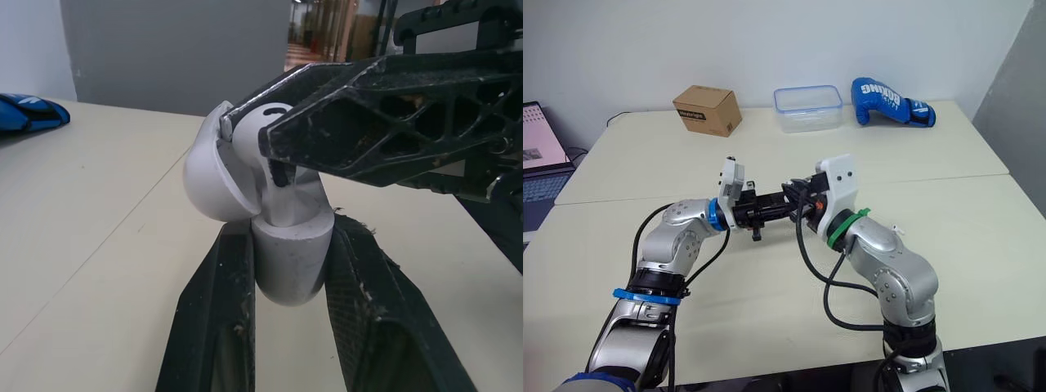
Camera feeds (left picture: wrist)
1. From where this photo was taken, how far away is the spot at x=70, y=79? Round it. Don't use digits.
seventy-nine centimetres
2. Kindly provide the distance between the lid @ x=207, y=175 and the case @ x=287, y=282. Round it. Don't use digits.
three centimetres
3. Please determine how far apart the spot at x=486, y=166 and the spot at x=70, y=79 are. Round it. Don't use digits.
ninety-two centimetres
4. What is the true 3D distance from the spot at x=298, y=270 to the spot at x=209, y=149? Round it. Don't use digits.
three centimetres
5. Is the spot at x=298, y=270 more distant from the camera than 14 centimetres?
no
6. Distance of the case @ x=287, y=282 from the lens? Round it. Don't use digits.
eight centimetres
7. Compare the depth of the spot at x=486, y=166 and the lid @ x=207, y=175. Which is farther?
the spot at x=486, y=166
